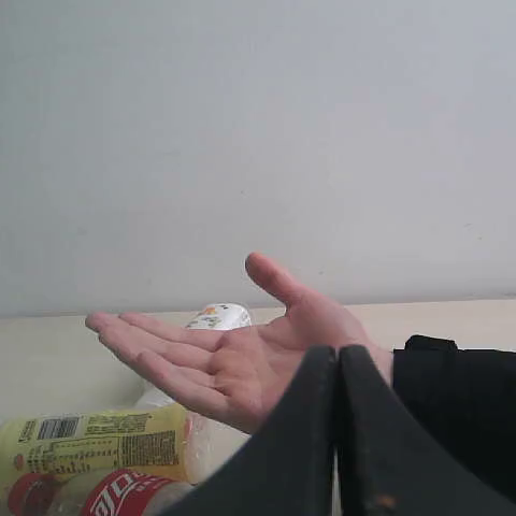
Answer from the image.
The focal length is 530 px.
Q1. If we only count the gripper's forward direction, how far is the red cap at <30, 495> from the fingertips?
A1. 20.0 cm

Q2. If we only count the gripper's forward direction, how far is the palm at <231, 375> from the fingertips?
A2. 13.6 cm

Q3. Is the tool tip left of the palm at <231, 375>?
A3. no

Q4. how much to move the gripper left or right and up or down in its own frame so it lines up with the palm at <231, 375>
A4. left: 5.3 cm and down: 9.2 cm

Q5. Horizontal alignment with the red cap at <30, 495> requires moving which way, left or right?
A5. left

